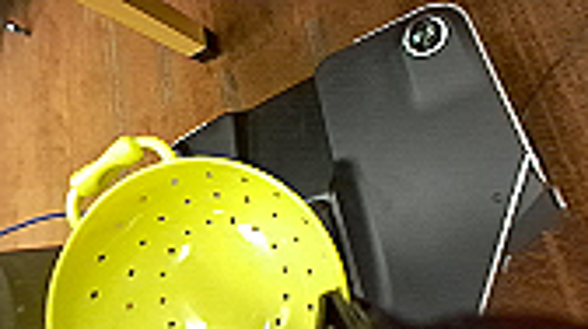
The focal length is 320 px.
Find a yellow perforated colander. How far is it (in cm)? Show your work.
Pixel: (197, 250)
Endpoints: (75, 232), (323, 232)
Apparent size = 323 - 75 = 248 px
Physical size ≈ 11.9 cm
Distance from the camera = focal length * physical size / apparent size = 320 * 11.9 / 248 = 15.4 cm
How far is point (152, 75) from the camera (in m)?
1.197
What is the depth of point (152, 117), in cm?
117.3
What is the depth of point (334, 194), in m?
0.432
